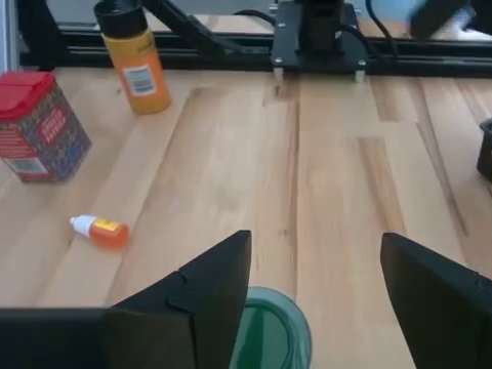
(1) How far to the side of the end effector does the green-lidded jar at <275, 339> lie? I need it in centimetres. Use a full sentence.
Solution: The off-center distance of the green-lidded jar at <275, 339> from the gripper centerline is 1.7 cm to the left.
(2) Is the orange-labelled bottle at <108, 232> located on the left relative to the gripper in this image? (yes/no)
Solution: Yes.
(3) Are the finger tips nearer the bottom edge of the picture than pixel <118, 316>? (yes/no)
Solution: No.
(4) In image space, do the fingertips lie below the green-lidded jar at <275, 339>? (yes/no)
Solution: No.
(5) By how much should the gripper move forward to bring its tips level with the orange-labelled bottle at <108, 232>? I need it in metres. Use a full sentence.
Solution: The gripper's remaining advance to be level with the orange-labelled bottle at <108, 232> is 0.132 m.
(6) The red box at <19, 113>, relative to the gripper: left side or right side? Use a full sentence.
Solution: Horizontally, the red box at <19, 113> is offset from the gripper to the left.
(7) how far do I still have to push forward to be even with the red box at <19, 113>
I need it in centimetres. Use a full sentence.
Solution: The along-axis distance from the fingertips to the red box at <19, 113> works out to 16.5 cm.
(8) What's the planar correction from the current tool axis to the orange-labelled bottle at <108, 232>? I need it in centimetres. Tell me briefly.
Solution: It's 15.4 cm to the left and 6.8 cm down.
